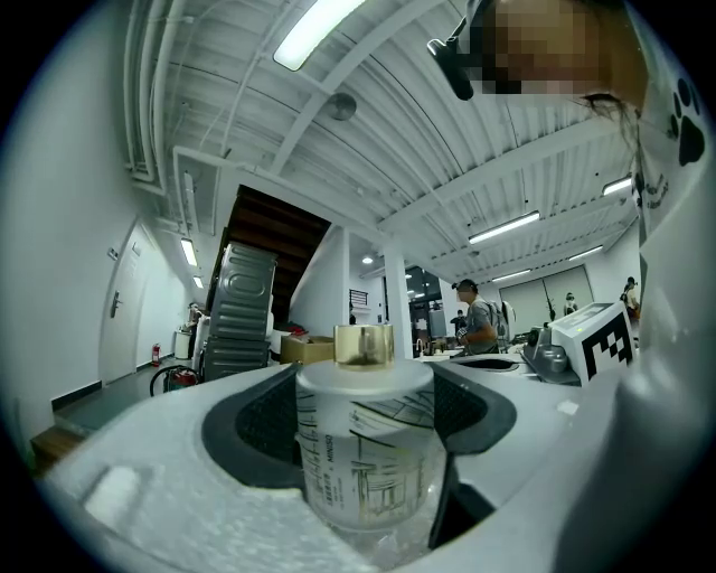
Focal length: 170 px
The point at x=241, y=315 has a depth from the camera of 3.9 ft.
The point at x=508, y=280 has a depth from the camera of 15.0 ft.
The point at x=450, y=210 has a depth from the camera of 7.2 ft.
The point at x=271, y=225 has a depth from the camera of 6.4 ft.
